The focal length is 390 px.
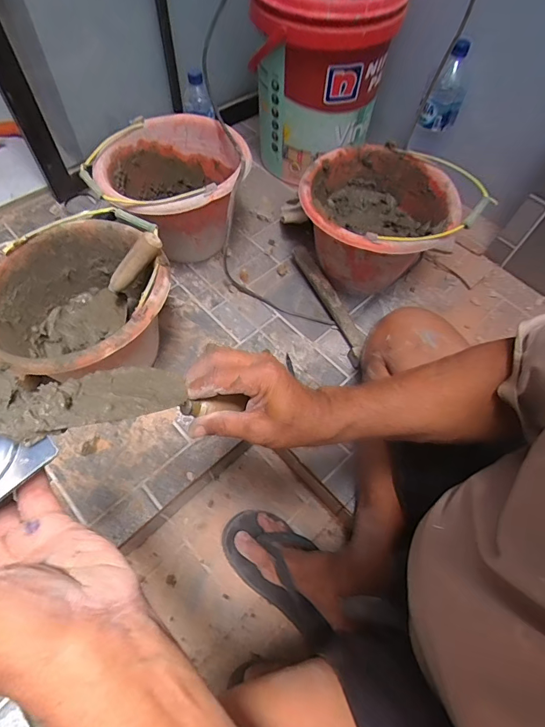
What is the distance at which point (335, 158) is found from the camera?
79.3cm

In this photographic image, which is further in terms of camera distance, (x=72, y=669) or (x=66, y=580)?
(x=66, y=580)

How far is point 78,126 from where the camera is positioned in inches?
35.25

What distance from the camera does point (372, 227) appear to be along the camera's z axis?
0.85 m

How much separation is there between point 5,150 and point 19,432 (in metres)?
1.09

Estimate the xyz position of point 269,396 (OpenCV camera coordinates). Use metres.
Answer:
(-0.003, 0.029, 0.353)

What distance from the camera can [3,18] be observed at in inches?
28.42

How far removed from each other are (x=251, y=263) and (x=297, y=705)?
2.512 feet

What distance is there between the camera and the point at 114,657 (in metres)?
0.20

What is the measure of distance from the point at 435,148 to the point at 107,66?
100.6 cm

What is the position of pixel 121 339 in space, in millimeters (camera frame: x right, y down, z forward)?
(-212, -34, 553)

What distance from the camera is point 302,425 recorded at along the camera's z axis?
37.0 cm

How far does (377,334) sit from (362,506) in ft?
0.92

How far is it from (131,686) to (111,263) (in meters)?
0.66

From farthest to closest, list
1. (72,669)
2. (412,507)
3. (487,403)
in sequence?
(412,507), (487,403), (72,669)

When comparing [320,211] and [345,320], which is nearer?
[320,211]

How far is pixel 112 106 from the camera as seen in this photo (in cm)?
103.8

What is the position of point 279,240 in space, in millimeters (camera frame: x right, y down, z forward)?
(16, -289, 923)

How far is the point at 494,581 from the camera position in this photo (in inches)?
10.50

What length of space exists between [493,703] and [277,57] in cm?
100.3

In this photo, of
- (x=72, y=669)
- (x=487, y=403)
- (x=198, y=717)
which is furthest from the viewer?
(x=487, y=403)

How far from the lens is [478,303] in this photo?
869mm
